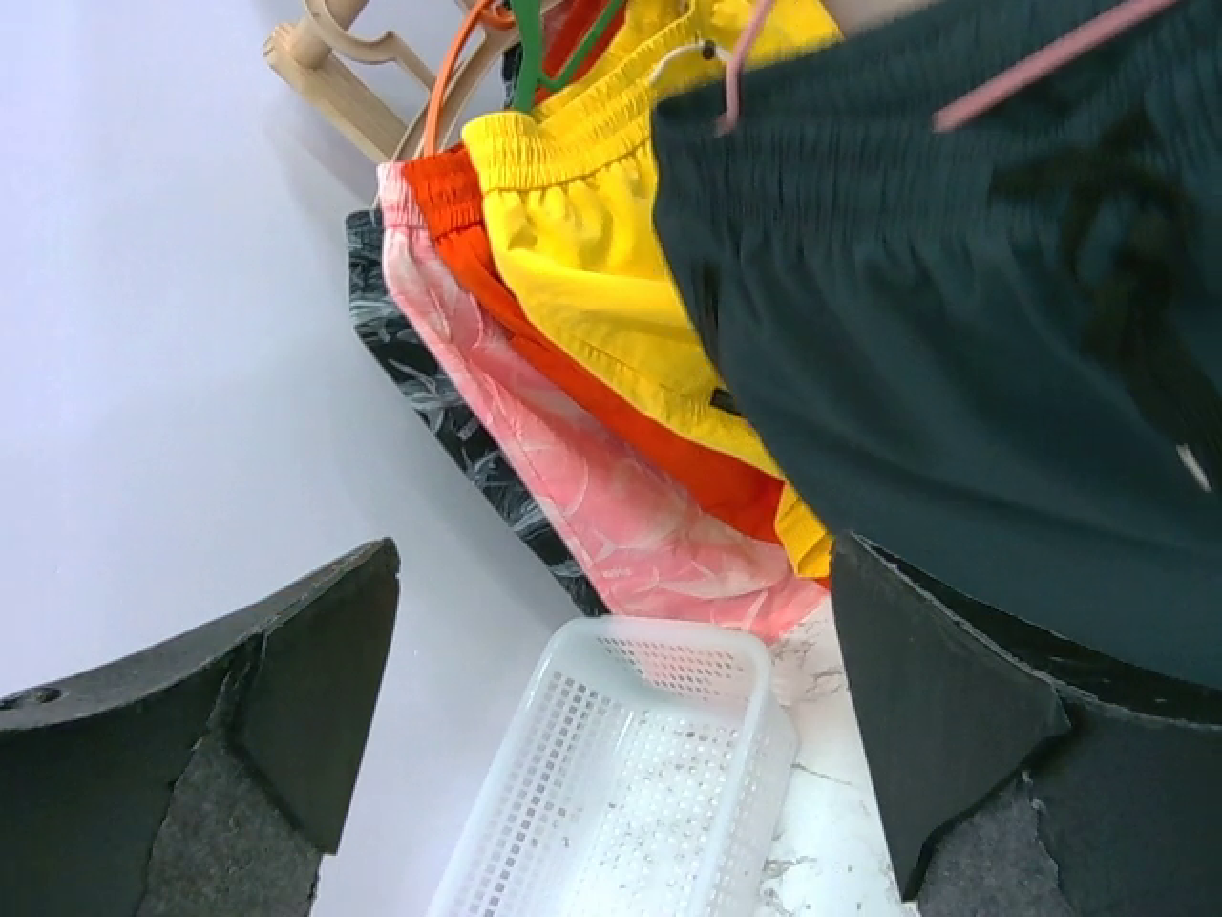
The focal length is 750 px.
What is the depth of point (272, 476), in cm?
61.3
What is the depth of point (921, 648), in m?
0.10
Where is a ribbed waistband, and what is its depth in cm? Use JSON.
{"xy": [443, 180], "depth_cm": 44.9}
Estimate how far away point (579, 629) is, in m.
0.69
